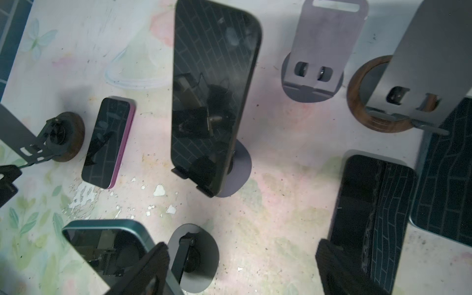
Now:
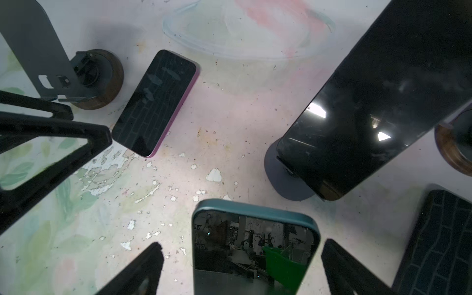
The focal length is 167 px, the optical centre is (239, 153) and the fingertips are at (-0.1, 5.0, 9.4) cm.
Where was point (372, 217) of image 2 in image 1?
[296, 196]
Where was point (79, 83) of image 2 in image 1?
[51, 145]
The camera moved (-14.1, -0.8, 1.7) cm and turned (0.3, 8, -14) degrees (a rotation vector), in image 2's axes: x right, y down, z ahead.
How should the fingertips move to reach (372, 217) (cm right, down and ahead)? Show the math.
Match in image 1: (296, 196)
Lens distortion: small
Without the rotation = (296, 196) rotated by (-0.3, -8, 14) degrees = (260, 205)
Disparity in x = 260 - 372 = -112 px
Pixels from centre = 260 - 239 = 21 px
Depth = (focal length * move right - pixels from centre * move ahead) / disparity = (167 * (-14.1) - 21 * 1.7) / (-112) = (-2354.7 - 35.7) / (-112) = -2390.4 / (-112) = 21.3 cm
Right of the camera ≈ 16.9 cm
Down from the camera ≈ 7.6 cm
From the fingertips = (right, down, depth) - fingertips = (16.9, 7.6, 21.3) - (-0.1, 5.0, 9.4) = (17.0, 2.6, 11.9) cm
Between the fingers? no
